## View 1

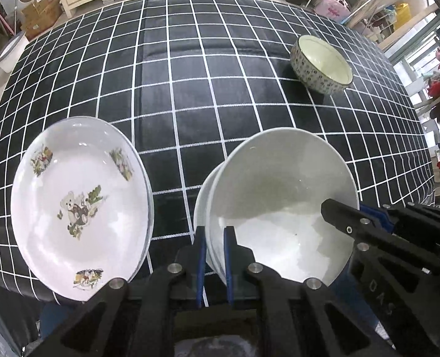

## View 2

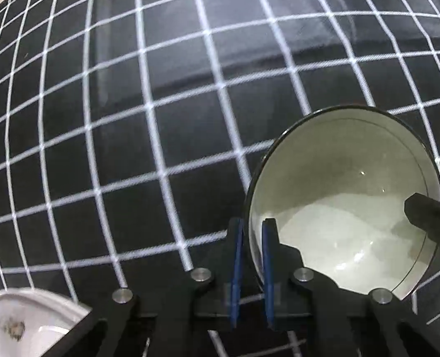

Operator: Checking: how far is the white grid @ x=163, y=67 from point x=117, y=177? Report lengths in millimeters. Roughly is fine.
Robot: 103
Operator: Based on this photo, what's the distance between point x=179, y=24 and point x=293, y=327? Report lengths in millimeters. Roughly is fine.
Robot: 248
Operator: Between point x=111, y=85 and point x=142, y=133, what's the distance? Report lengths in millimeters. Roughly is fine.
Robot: 59
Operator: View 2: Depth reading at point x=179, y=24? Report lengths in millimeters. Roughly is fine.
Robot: 211
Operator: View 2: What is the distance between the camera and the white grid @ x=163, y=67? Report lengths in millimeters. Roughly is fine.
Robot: 208
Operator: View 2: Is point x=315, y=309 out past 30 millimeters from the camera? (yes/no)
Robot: Yes
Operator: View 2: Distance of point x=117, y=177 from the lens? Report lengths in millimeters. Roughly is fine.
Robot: 205
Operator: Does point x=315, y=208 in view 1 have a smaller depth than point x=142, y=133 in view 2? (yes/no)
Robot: Yes
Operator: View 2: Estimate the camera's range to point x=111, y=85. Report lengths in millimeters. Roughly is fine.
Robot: 211
